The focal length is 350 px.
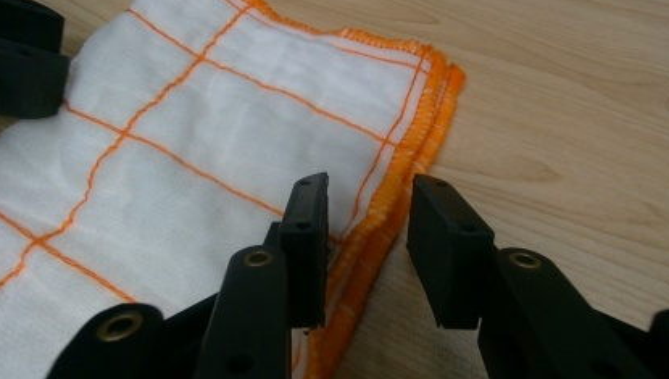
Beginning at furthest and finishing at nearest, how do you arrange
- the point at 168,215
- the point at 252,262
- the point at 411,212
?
the point at 168,215, the point at 411,212, the point at 252,262

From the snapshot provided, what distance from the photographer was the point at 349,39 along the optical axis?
0.502 feet

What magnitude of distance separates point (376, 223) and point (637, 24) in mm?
163

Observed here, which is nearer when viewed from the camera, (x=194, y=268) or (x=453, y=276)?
(x=453, y=276)

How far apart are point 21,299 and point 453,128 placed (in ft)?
0.510

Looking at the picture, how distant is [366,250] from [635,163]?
104mm

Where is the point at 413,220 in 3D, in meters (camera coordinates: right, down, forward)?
(0.020, 0.008, 0.091)

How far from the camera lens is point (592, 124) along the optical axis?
0.135 m

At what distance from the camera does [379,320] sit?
0.335 feet

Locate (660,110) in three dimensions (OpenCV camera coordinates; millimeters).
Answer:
(129, -31, 138)

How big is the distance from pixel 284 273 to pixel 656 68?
0.601 ft

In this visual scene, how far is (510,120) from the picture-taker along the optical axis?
0.137 m

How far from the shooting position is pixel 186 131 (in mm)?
135

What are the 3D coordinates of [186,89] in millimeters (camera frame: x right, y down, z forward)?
(-61, -41, 144)

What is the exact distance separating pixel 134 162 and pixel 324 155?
7.0cm

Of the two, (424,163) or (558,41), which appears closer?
(424,163)

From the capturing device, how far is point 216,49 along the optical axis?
6.06 inches

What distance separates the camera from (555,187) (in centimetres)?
12.2

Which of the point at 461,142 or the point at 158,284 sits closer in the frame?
the point at 158,284

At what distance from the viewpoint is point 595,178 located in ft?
0.405

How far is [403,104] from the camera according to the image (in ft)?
0.455

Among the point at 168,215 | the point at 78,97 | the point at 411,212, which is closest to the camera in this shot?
the point at 411,212

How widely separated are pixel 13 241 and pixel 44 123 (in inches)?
1.91
